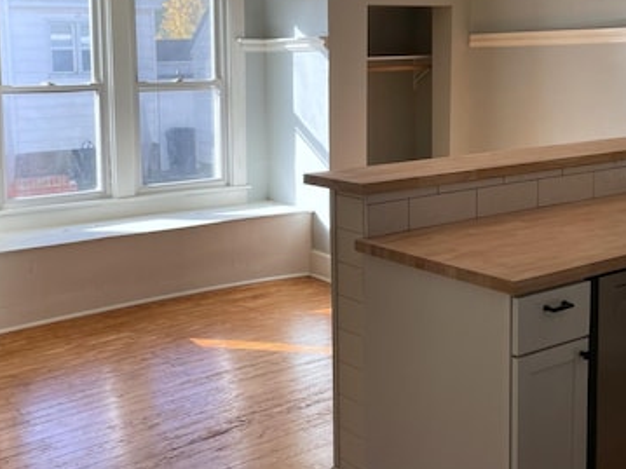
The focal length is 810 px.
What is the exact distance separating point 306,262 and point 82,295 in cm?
160

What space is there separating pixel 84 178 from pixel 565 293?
3.62m

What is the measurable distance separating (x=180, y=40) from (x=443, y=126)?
197 centimetres

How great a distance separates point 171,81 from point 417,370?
3.44 m

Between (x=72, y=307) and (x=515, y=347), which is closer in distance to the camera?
(x=515, y=347)

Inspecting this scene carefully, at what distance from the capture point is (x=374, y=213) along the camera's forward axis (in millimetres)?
2515

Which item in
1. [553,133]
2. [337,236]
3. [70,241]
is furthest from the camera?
[553,133]

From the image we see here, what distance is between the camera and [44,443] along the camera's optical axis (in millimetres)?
3139

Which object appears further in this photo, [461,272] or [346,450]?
[346,450]

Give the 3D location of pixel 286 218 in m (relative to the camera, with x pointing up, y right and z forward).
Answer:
(0.11, -0.18, 5.46)

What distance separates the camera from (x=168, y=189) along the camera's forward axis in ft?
17.7

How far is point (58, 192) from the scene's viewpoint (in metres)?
4.97

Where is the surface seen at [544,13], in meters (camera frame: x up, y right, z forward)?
(1.43, 1.49, 5.27)

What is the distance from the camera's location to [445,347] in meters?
2.30

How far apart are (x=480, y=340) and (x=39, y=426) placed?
77.3 inches

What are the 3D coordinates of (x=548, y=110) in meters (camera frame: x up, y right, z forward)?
(0.81, 1.52, 5.34)

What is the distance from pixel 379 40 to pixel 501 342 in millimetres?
4389

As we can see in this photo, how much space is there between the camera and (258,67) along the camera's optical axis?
5587mm

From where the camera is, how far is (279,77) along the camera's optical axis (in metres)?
5.52

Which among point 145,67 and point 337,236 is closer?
point 337,236

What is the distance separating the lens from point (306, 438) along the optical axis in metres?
3.21

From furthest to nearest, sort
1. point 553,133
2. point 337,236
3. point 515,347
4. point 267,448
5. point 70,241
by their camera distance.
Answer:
point 553,133 → point 70,241 → point 267,448 → point 337,236 → point 515,347

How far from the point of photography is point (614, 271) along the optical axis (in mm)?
2276
